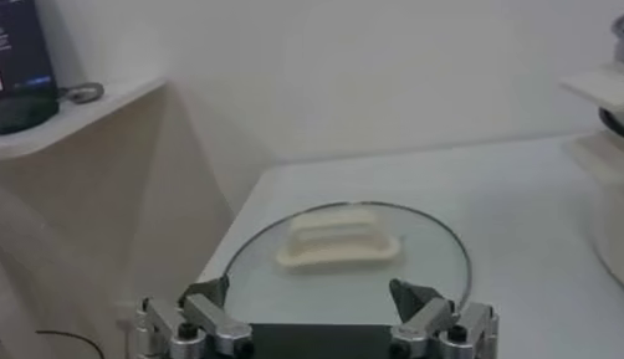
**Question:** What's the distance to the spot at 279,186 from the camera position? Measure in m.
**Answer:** 0.694 m.

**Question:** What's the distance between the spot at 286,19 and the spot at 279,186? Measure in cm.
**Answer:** Best guess: 27.7 cm.

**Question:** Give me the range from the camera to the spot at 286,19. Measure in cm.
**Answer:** About 67.4 cm.

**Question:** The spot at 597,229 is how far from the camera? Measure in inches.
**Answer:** About 16.5 in from the camera.

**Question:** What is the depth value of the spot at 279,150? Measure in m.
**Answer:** Roughly 0.771 m.

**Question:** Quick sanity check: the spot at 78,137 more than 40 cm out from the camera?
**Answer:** Yes.

